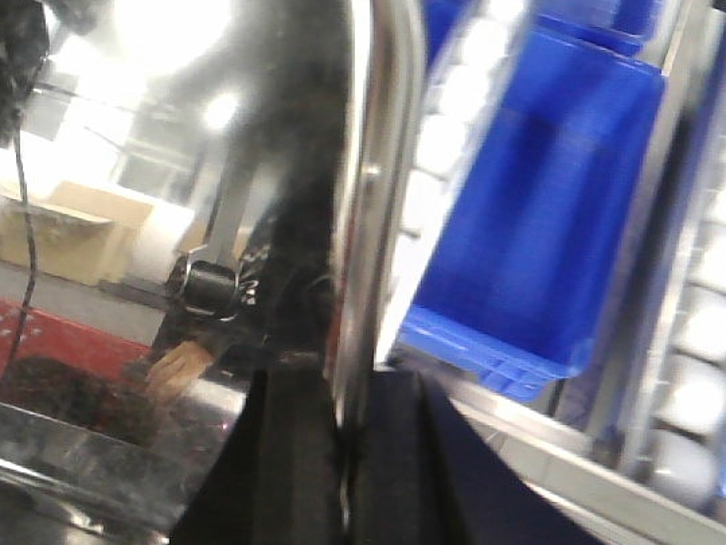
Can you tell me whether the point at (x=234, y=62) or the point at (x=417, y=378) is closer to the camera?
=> The point at (x=417, y=378)
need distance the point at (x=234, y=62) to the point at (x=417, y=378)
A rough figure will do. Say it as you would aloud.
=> Nine centimetres
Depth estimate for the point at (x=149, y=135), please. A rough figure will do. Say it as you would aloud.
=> Seventeen centimetres
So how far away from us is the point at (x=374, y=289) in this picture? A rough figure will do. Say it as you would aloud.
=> Twelve centimetres
